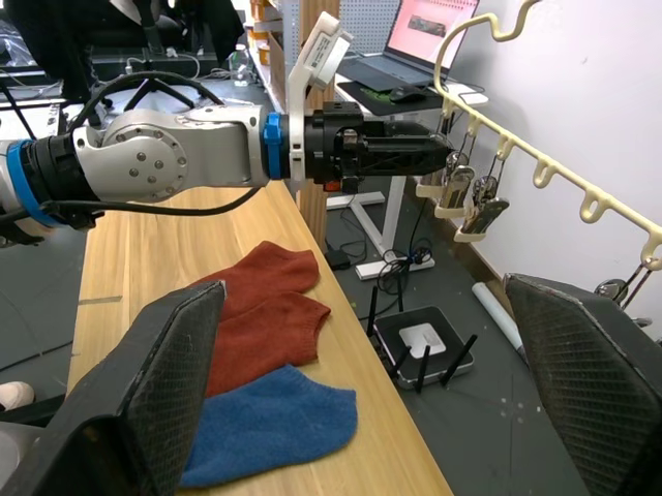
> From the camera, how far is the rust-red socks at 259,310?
0.451 m
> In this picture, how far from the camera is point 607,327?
0.071 m
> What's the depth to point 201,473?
0.312 m
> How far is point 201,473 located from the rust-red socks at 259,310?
0.176 m
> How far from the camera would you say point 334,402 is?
0.371 m
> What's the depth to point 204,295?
0.091 m
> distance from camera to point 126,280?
0.483 m
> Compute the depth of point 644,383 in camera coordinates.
0.061 m
